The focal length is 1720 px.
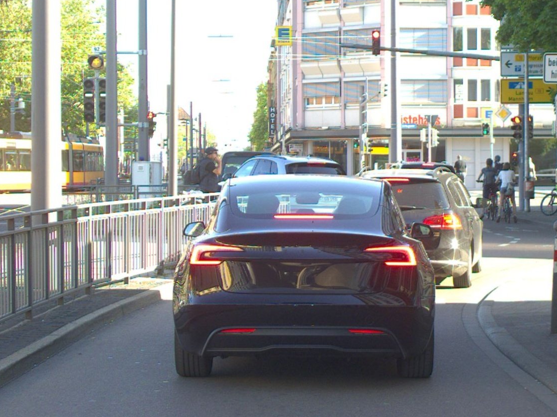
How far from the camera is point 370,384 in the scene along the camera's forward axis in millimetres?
11695

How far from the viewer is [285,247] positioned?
36.6 feet

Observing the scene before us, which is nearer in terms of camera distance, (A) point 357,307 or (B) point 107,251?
(A) point 357,307

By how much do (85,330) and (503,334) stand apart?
12.3 ft

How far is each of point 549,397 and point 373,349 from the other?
1.23m

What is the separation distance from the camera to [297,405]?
11.0 metres

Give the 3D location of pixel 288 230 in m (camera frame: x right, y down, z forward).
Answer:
(0.06, 0.14, 11.48)

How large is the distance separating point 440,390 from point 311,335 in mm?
1073

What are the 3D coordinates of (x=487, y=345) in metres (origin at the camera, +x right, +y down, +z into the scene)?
(1.79, 1.17, 14.74)

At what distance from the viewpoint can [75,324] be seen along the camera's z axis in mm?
15009

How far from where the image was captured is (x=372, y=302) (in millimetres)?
11373

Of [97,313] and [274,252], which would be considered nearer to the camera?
[274,252]

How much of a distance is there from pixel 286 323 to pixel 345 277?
1.62 ft

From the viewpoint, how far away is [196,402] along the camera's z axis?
11.1 meters

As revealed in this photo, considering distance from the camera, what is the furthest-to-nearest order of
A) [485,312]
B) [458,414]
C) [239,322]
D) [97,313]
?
[485,312], [97,313], [239,322], [458,414]

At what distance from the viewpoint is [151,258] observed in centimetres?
1994

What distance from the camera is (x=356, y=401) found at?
11198 millimetres

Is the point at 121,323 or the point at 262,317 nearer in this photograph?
the point at 262,317

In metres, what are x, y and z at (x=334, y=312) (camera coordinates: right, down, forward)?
(0.37, 0.68, 11.28)

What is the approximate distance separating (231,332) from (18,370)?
1.58 meters

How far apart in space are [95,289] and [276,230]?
7.29 meters

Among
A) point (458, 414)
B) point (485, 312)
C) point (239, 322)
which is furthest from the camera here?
point (485, 312)

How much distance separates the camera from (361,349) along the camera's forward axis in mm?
11288
